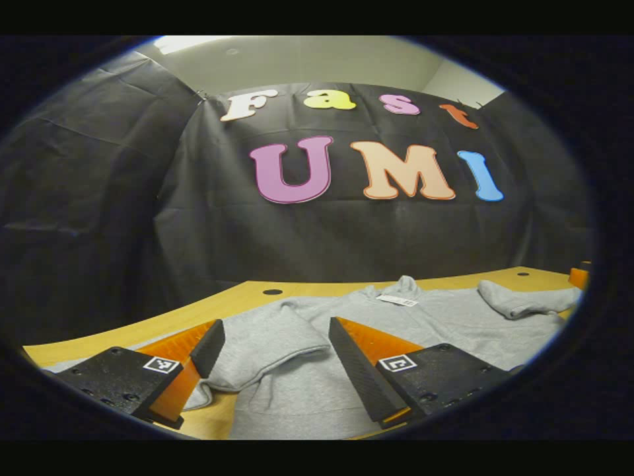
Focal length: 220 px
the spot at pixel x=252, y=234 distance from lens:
27in.
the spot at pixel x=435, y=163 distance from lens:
25in.
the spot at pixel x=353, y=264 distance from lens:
26in.
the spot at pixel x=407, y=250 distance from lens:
26in.
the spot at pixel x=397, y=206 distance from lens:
26in.
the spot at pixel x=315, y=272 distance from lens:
27in.
